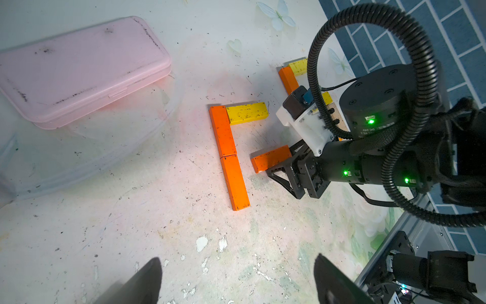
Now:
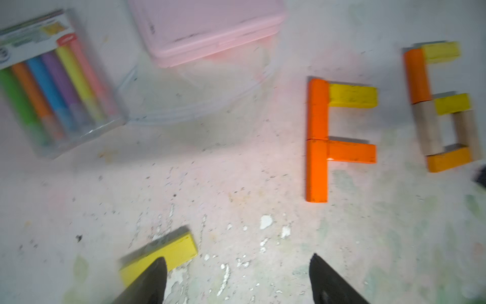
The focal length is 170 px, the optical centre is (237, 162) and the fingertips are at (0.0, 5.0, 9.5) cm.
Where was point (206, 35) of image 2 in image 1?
[92, 91]
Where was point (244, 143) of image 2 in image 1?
[162, 178]
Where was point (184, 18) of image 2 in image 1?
[61, 80]
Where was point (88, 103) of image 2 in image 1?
out of view
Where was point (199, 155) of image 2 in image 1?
[116, 205]
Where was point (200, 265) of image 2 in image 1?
out of view
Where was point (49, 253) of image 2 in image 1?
out of view
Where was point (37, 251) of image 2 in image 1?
out of view
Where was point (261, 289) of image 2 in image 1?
out of view
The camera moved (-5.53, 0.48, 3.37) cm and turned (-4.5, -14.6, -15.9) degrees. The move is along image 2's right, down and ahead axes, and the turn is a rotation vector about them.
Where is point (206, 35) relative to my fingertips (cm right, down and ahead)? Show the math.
In image 1: (92, 91)
Lens distortion: small
With the camera's turn undone = (92, 91) rotated by (4.5, 14.6, 15.9) degrees = (173, 59)
Parallax in x = 173 - 206 = -33 px
Pixels from centre = 173 - 237 = -64 px
Depth = (focal length × move right - pixels from centre × move ahead) / parallax = (170 × (-5.53) - (-64) × 3.37) / (-33) = (-940.1 - (-215.68)) / (-33) = -724.42 / (-33) = 22.0 cm
Right of the camera ≈ -4.0 cm
Down from the camera ≈ -15.4 cm
From the fingertips = (right, down, depth) - fingertips = (-4.0, -15.4, 22.0) - (0.0, 5.0, 9.5) = (-4.0, -20.4, 12.5) cm
Between the fingers? no
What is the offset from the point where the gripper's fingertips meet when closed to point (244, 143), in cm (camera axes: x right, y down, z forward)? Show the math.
In image 1: (162, 178)
Lens distortion: small
With the camera's turn undone = (162, 178) rotated by (4.5, 14.6, 15.9) degrees = (209, 150)
Parallax in x = 209 - 244 = -35 px
Pixels from centre = 209 - 237 = -28 px
Depth = (focal length × move right - pixels from centre × move ahead) / parallax = (170 × (-5.53) - (-28) × 3.37) / (-35) = (-940.1 - (-94.36)) / (-35) = -845.74 / (-35) = 24.2 cm
Right of the camera = (x - centre x) × depth / focal length = (244 - 237) × 24.2 / 170 = 1.0 cm
Down from the camera = (y - centre y) × depth / focal length = (143 - 162) × 24.2 / 170 = -2.7 cm
From the fingertips = (right, down, depth) - fingertips = (1.0, -2.7, 24.2) - (0.0, 5.0, 9.5) = (1.0, -7.7, 14.7) cm
Between the fingers? no
